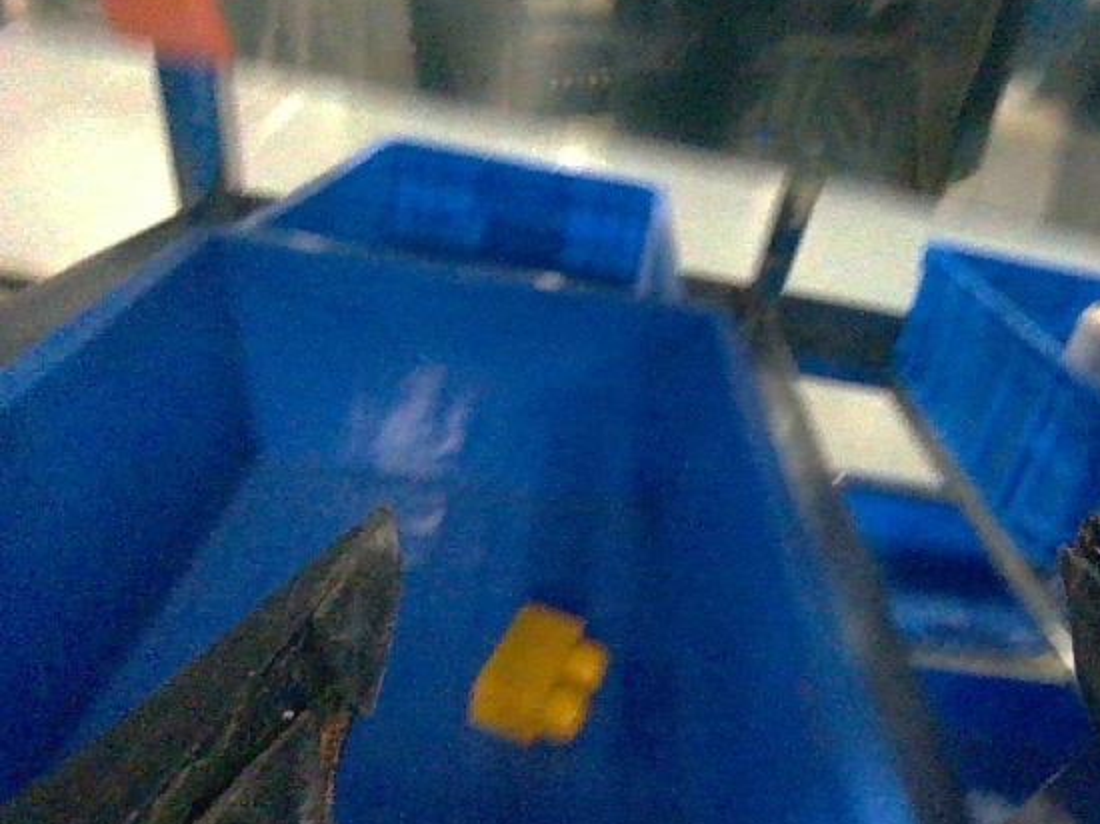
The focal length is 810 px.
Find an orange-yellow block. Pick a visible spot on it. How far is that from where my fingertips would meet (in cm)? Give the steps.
Where the fingertips would meet: pixel (727, 556), depth ≈ 10.0 cm
Orange-yellow block: pixel (537, 675), depth ≈ 43.3 cm
Forward = object depth − fingertip depth = 43.3 − 10.0 = 33.3 cm
Right of the fingertips ≈ -7.3 cm
Down from the fingertips ≈ 13.9 cm
Straight-line distance = √(forward² + right² + down²) = √(33.3² + (-7.3)² + 13.9²) = 36.8 cm
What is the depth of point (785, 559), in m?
0.343
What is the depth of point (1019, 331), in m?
0.757
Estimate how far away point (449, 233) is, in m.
0.986
